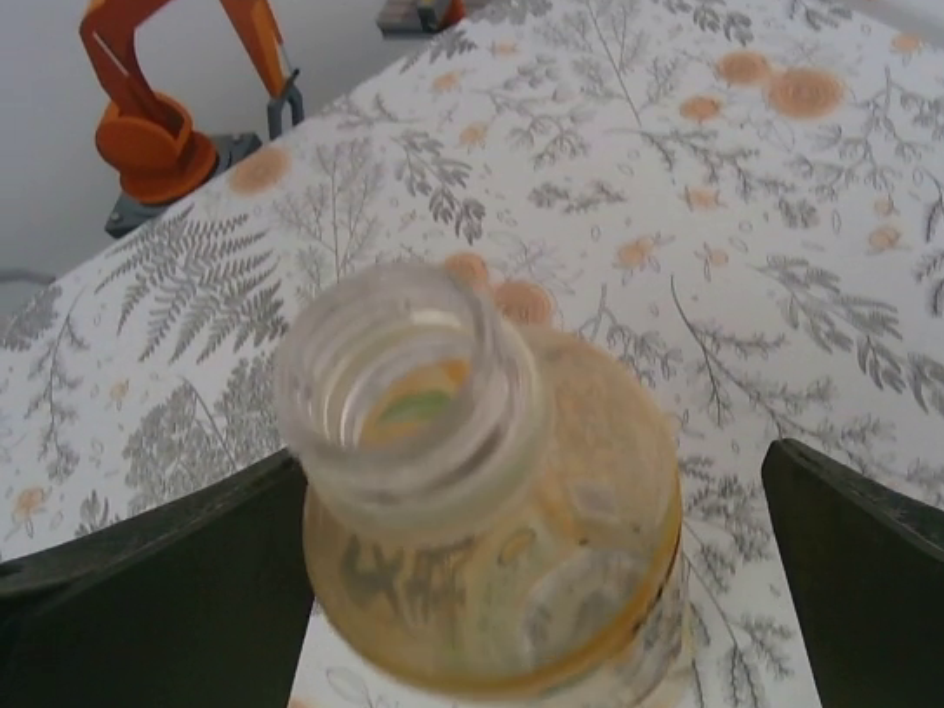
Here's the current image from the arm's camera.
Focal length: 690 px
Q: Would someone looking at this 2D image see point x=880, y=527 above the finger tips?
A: no
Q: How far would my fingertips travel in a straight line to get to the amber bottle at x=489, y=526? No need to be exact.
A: 6 cm
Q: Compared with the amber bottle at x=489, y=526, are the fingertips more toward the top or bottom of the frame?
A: top
